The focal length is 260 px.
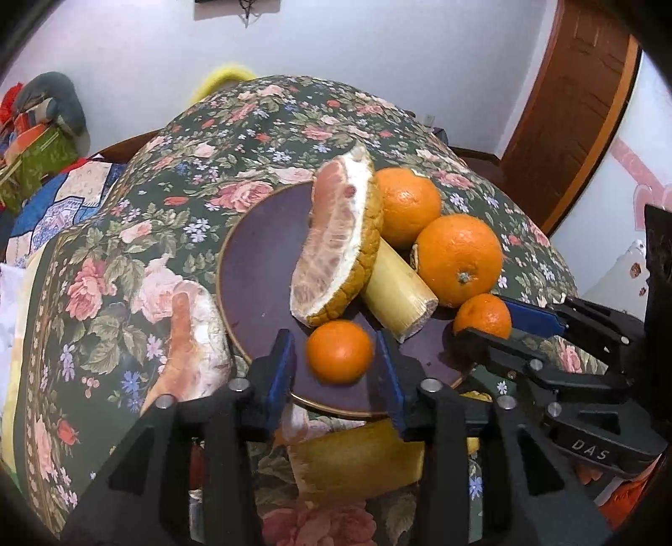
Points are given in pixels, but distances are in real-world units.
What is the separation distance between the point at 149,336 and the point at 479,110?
2182 millimetres

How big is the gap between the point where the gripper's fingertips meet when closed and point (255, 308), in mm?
54

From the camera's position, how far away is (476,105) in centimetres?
141.2

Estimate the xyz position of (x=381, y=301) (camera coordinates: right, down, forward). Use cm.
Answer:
(2.5, 1.7, 14.3)

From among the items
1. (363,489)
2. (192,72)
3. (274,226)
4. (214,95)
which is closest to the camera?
(363,489)

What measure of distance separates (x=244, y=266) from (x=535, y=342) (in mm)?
239

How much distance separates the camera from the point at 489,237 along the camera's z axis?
0.140m

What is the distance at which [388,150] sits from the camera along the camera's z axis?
0.355 m

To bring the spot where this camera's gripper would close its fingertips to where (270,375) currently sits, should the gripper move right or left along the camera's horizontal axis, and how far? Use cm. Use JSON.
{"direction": "left", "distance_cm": 2.3}

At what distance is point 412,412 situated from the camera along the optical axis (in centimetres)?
6.8

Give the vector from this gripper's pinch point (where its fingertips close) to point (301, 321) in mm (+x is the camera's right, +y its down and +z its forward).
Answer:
(-20, -5, 18)

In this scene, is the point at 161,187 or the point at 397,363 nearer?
the point at 397,363

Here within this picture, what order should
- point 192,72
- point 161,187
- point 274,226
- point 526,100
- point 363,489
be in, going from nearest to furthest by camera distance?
1. point 363,489
2. point 274,226
3. point 161,187
4. point 192,72
5. point 526,100

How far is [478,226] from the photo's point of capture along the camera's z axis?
0.142 m

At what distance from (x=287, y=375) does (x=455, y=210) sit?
0.234 meters

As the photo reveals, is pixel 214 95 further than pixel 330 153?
Yes

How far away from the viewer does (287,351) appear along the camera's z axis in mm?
101

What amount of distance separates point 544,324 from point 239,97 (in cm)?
57.7

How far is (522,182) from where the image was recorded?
160.2cm

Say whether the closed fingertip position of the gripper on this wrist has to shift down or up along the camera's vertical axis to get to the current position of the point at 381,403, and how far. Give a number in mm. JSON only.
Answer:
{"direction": "down", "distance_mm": 35}

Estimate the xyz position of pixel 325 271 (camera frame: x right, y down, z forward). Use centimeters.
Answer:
(-0.6, 0.1, 13.7)

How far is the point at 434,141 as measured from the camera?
481mm

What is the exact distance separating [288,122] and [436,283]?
372 millimetres

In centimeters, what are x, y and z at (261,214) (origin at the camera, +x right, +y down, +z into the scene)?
(-5.8, -4.3, 19.0)

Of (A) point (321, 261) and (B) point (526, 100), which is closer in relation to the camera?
(A) point (321, 261)

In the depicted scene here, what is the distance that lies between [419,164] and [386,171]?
0.184m

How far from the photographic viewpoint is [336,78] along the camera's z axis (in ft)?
3.679
